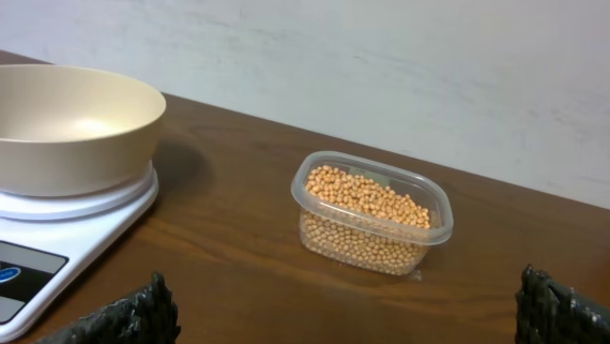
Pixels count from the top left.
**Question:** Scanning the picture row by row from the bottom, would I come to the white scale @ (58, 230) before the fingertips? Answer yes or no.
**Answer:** No.

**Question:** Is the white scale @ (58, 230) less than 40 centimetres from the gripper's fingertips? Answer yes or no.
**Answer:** yes

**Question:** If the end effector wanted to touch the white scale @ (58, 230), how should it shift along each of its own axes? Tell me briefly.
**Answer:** It's 0.23 metres left, 0.08 metres down and 0.16 metres forward.

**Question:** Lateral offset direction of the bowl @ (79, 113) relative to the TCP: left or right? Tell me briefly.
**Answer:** Measured against the claw, the bowl @ (79, 113) lies left.

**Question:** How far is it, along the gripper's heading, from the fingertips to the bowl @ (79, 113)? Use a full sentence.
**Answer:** Measured along the approach axis, the fingertips are short of the bowl @ (79, 113) by 0.28 metres.

